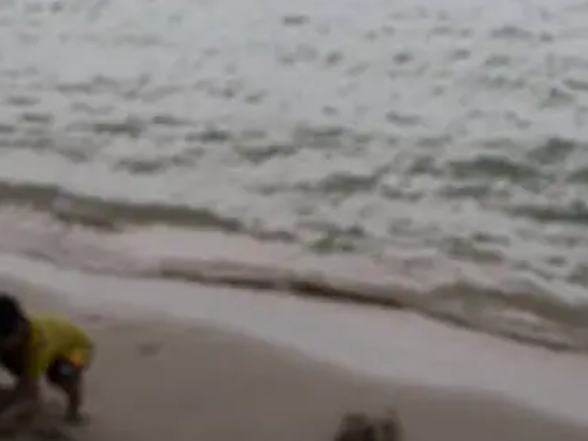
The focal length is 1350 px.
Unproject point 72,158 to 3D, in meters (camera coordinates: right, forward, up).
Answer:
(-1.38, 8.39, 0.39)

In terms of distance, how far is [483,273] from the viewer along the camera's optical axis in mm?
6881

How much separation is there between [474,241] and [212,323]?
1728 millimetres

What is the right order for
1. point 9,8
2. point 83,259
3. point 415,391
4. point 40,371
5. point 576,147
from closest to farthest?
point 40,371, point 415,391, point 83,259, point 576,147, point 9,8

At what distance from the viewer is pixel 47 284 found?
6603 millimetres

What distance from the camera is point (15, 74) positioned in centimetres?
994

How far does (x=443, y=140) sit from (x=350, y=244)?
160cm

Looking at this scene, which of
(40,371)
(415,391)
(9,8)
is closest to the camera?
(40,371)

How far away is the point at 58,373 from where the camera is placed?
4.79 m

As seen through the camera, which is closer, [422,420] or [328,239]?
[422,420]

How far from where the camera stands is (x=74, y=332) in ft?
15.9

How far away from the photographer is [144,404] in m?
5.29

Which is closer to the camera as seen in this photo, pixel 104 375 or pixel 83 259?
pixel 104 375

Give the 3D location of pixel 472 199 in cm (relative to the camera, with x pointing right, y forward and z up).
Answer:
(102, 774, 12)

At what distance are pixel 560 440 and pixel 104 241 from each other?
293 cm

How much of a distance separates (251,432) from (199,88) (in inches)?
188

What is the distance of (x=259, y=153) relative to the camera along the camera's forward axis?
8417 millimetres

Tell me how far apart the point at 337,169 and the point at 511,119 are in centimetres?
141

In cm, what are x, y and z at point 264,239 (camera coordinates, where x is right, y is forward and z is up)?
(-16, 730, -10)

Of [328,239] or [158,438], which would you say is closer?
[158,438]

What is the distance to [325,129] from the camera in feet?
28.8

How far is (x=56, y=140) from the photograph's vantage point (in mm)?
8658

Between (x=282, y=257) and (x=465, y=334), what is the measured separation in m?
1.23
